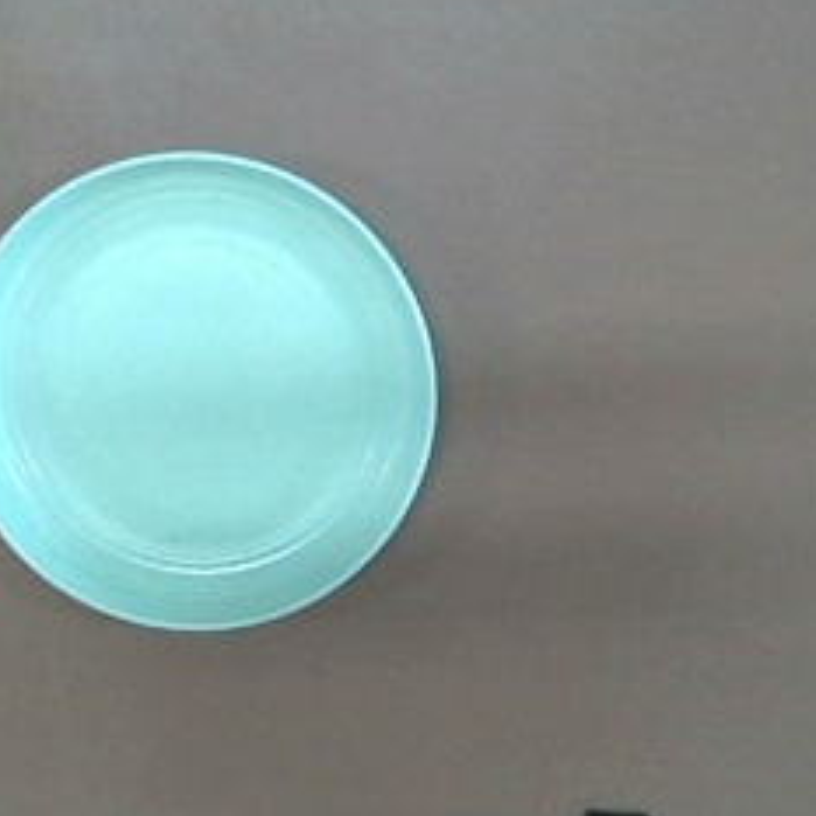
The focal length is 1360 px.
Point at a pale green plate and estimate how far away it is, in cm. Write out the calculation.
Pixel: (197, 386)
Endpoints: (20, 218), (366, 564)
Apparent span = √((366 − 20)² + (564 − 218)²) = 489 px
Actual span ≈ 20.0 cm
Distance from the camera = focal length × actual span / apparent span = 1360 × 20.0 / 489 = 55.6 cm
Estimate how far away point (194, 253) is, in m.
0.562
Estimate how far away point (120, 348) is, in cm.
57.1
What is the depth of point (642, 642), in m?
0.583
